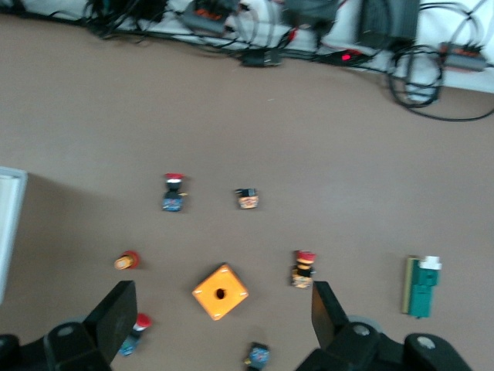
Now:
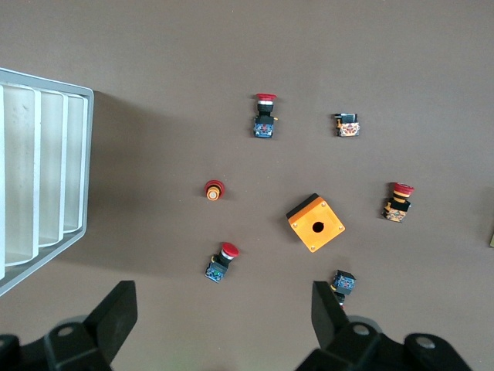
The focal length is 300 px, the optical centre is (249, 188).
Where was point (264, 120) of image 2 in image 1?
[172, 195]
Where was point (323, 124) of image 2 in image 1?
[227, 198]
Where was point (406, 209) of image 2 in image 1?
[310, 275]
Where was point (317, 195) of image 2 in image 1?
[225, 264]
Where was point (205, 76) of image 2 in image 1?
[124, 160]
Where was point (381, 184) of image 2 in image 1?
[287, 252]
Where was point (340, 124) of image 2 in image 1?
[240, 198]
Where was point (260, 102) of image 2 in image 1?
[168, 180]
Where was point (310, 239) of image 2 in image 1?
[213, 307]
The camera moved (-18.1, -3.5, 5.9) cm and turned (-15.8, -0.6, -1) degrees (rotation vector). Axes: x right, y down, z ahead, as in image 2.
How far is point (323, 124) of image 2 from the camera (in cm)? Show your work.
Same point in image 1: (227, 198)
Lens distortion: small
With the camera's turn undone = (227, 198) rotated by (15.8, 0.6, 1) degrees = (230, 113)
Parallax in x = 230 - 323 = -93 px
Pixels from centre = 230 - 249 = -19 px
Depth = (focal length * move right - pixels from centre * move ahead) / parallax = (300 * (-18.1) - (-19) * 5.9) / (-93) = (-5430 - (-112.1)) / (-93) = -5317.9 / (-93) = 57.2 cm
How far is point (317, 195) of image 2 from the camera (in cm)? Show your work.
Same point in image 1: (225, 264)
Lens distortion: small
With the camera's turn undone = (225, 264) rotated by (15.8, 0.6, 1) degrees = (228, 179)
Parallax in x = 228 - 317 = -89 px
Pixels from centre = 228 - 249 = -21 px
Depth = (focal length * move right - pixels from centre * move ahead) / parallax = (300 * (-18.1) - (-21) * 5.9) / (-89) = (-5430 - (-123.9)) / (-89) = -5306.1 / (-89) = 59.6 cm
